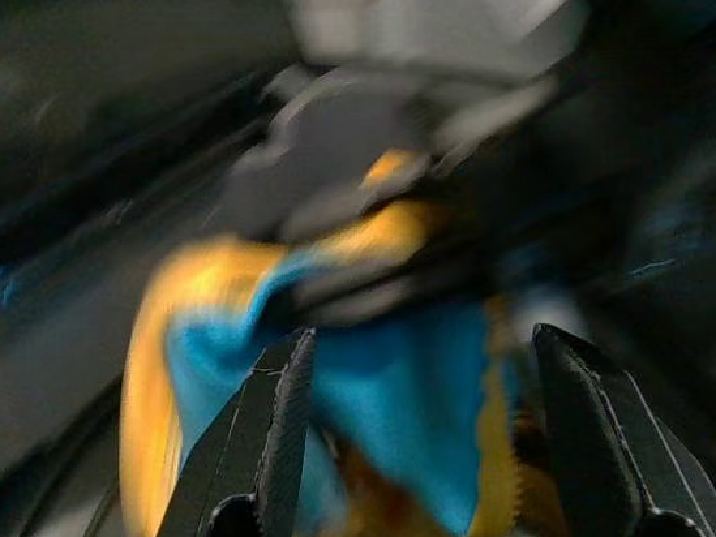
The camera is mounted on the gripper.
Please tell me the depth of the point at column 48, row 18 as seen from the camera. (in meters)
Answer:
0.236
Find the distance between the point at column 614, row 520 and the camera. (in meters)
Answer:
0.073
Compute the depth of the point at column 5, row 323 in camera coordinates. (in meters)
Answer:
0.213
depth of the point at column 175, row 58
(in meters)
Answer:
0.287
Depth reading at the point at column 179, row 85, in meters?
Answer:
0.290
depth from camera for the point at column 236, row 141
(in meters)
Answer:
0.291
Say the depth of the point at column 361, row 119. (in meters)
Answer:
0.313
Using depth, how far is the point at column 236, row 141 from the point at column 361, row 119, in meters?
Answer:
0.075
